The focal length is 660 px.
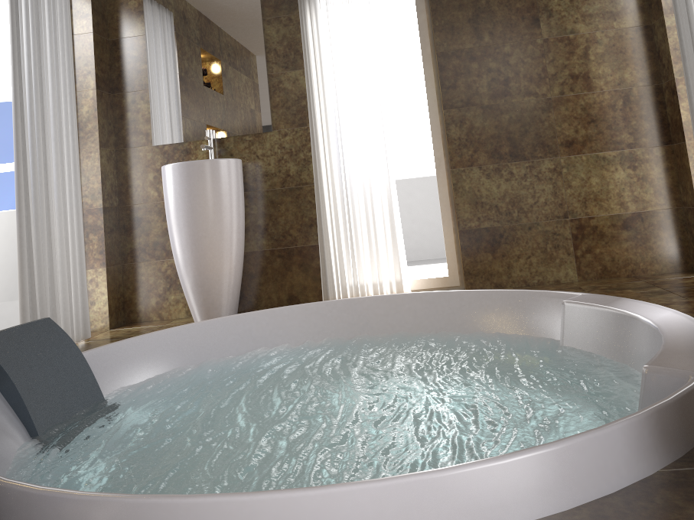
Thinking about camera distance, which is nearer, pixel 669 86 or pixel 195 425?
pixel 195 425

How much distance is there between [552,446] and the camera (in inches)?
38.8

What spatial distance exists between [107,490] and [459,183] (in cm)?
288

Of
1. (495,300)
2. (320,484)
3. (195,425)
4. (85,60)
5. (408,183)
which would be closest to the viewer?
(320,484)

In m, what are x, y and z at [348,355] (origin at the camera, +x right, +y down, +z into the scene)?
(0.01, 0.30, 2.25)

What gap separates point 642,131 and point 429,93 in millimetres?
1251

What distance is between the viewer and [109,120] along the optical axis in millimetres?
4073

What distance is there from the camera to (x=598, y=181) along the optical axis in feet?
12.4

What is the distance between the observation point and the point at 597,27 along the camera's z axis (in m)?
3.69

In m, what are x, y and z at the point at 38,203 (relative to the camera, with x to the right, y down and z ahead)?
(-1.49, -0.28, 3.23)

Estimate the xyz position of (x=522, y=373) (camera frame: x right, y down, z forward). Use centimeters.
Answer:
(47, 29, 185)

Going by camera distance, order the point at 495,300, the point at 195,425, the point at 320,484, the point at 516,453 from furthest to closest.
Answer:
1. the point at 495,300
2. the point at 195,425
3. the point at 320,484
4. the point at 516,453

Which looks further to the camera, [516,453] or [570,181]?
[570,181]

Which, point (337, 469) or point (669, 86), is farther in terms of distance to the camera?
point (669, 86)

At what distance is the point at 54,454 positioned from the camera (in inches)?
63.6

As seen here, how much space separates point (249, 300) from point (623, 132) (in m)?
2.41

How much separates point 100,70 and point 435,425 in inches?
132

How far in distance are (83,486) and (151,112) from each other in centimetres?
307

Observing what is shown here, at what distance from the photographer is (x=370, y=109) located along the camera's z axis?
153 inches

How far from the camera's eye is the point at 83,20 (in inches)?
153

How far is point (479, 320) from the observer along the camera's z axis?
8.01 ft

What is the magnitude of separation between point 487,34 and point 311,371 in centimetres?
253

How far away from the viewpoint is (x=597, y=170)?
378 cm
